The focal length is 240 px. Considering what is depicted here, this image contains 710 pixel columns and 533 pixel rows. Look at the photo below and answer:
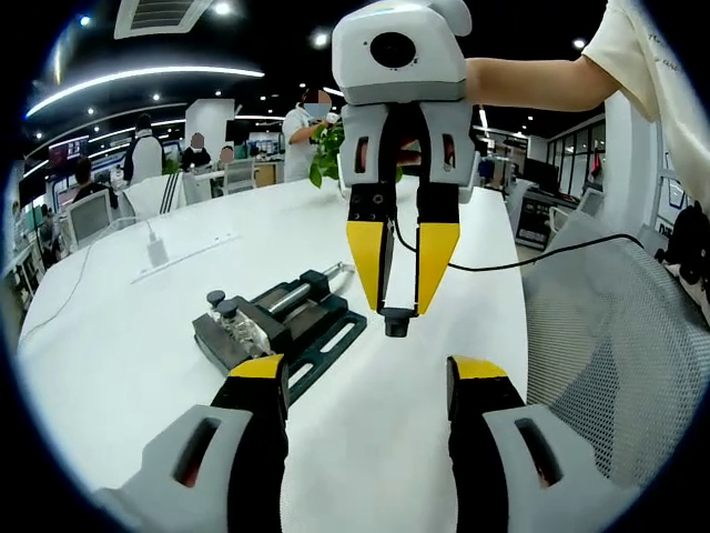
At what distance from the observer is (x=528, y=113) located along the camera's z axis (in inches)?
151.58

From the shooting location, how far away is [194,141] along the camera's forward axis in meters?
2.71

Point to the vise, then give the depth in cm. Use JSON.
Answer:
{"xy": [297, 323], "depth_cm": 21.1}

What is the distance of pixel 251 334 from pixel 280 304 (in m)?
0.06

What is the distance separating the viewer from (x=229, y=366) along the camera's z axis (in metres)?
0.14

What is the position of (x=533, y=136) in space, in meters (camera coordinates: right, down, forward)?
(4.231, -3.066, 4.121)

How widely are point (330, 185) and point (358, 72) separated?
1083mm

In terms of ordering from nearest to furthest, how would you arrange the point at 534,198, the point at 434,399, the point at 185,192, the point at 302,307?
1. the point at 434,399
2. the point at 302,307
3. the point at 185,192
4. the point at 534,198

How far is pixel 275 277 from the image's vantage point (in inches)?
13.32

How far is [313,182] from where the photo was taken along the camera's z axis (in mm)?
710

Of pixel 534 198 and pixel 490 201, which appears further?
pixel 534 198

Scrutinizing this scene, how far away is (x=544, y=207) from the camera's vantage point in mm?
2089

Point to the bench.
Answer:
(122, 343)

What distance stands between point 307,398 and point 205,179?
3.13m

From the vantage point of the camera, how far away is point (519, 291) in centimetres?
31.9

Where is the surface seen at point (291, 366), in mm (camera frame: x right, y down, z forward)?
(-64, 96, 187)

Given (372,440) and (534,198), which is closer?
(372,440)

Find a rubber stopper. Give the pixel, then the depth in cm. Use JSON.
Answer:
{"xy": [396, 325], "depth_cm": 11.4}

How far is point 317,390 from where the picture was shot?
17.3 cm

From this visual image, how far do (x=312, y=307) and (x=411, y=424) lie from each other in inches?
5.92
